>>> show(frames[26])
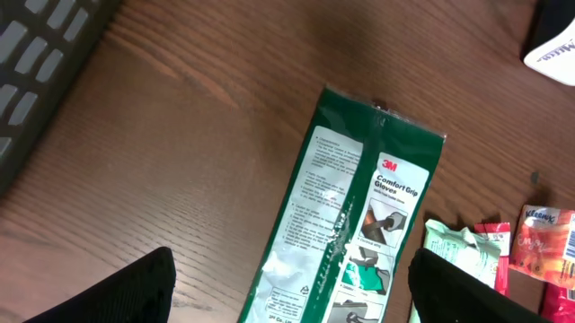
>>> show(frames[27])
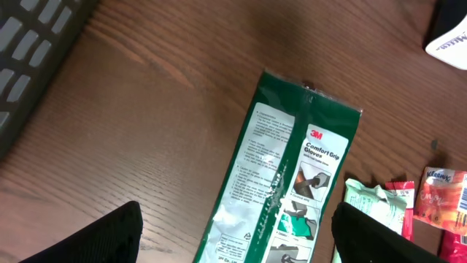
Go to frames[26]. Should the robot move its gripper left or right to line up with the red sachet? right
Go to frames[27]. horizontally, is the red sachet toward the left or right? right
